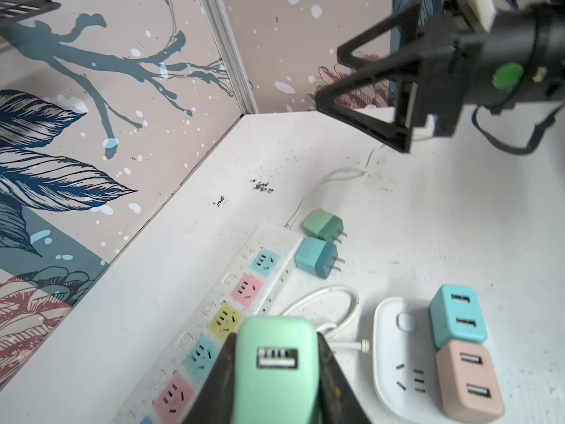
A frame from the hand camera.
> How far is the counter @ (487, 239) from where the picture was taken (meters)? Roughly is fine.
Approximately 0.30 m
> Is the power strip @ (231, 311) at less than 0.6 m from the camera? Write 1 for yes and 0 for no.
1
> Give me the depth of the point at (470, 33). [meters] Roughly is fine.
Approximately 0.14 m
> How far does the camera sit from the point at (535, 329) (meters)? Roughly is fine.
Approximately 0.24 m
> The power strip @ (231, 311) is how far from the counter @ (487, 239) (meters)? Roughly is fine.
Approximately 0.33 m
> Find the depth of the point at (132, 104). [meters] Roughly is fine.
Approximately 0.49 m
